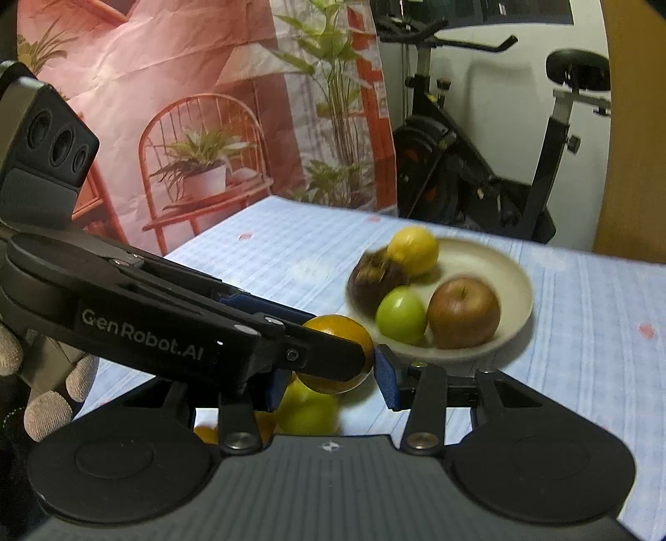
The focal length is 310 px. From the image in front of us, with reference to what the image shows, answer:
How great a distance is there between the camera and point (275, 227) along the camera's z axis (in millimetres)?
535

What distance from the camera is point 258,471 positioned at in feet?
0.152

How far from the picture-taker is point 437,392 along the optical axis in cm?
7.8

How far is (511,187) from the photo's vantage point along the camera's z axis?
86.2cm

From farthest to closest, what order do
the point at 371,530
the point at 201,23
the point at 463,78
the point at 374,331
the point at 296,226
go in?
the point at 463,78
the point at 201,23
the point at 296,226
the point at 374,331
the point at 371,530

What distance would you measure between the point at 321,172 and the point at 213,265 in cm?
70.3

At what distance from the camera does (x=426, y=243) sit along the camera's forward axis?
31.6cm

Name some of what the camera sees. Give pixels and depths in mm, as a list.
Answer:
- yellow-green fruit (310, 410): 185 mm

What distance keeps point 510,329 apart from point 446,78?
1344 millimetres

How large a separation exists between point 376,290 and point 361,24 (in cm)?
107.5

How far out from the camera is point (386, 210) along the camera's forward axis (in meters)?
1.249

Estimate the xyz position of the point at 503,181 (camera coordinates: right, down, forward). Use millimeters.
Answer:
(551, -294, 848)

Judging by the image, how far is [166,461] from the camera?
1.75 inches

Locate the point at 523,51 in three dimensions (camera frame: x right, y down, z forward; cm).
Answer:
(70.9, -81.6, 74.5)

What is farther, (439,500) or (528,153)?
(528,153)

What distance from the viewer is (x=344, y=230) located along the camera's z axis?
48.4 cm

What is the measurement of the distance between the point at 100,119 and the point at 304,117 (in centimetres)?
65.8

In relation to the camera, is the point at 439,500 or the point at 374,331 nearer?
the point at 439,500
